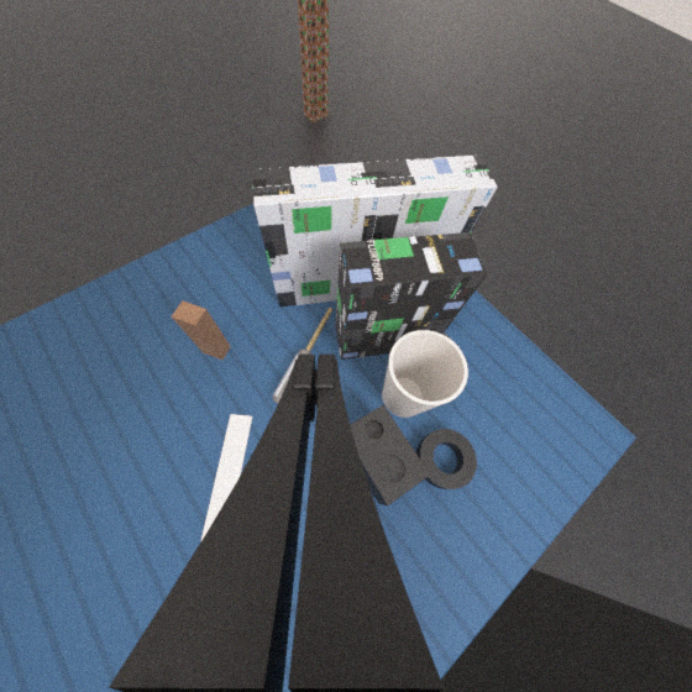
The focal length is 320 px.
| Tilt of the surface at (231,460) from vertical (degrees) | 90° |
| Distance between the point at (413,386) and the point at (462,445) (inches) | 3 inches |
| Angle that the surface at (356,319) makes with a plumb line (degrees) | 0° |
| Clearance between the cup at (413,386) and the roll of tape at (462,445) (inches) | 1 inch |
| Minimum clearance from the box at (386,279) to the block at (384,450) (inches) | 3 inches |
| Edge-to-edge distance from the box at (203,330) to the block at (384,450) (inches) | 7 inches |
